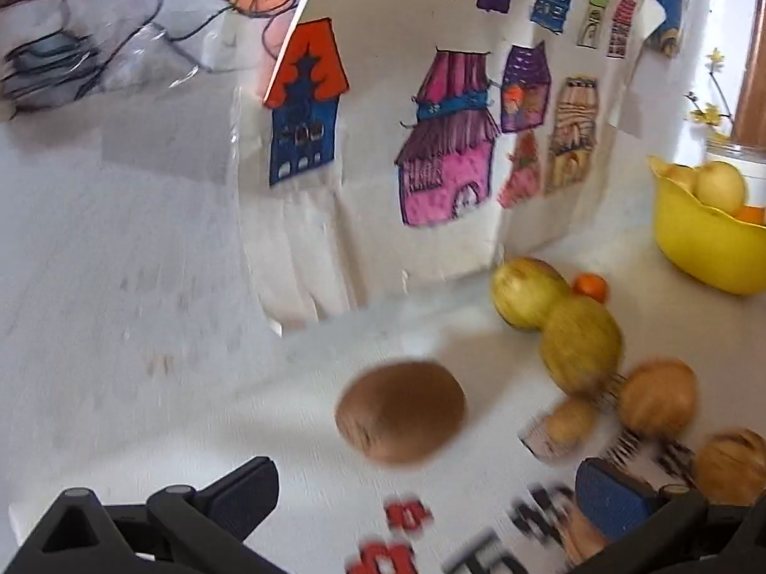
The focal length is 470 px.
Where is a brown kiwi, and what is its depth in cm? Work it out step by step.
Position in the image: (399, 410)
Opposite edges: (352, 446), (451, 374)
Size in the image = √((451 − 352)² + (446 − 374)²) = 122 px
Physical size ≈ 5.9 cm
Depth = focal length × physical size / size in the image = 470 × 5.9 / 122 = 22.7 cm
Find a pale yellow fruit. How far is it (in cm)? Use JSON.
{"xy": [721, 186], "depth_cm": 35.0}
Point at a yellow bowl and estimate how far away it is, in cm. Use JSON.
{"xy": [738, 257], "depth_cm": 38.3}
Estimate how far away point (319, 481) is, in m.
0.216
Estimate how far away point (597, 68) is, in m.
0.316
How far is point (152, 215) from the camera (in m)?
0.171
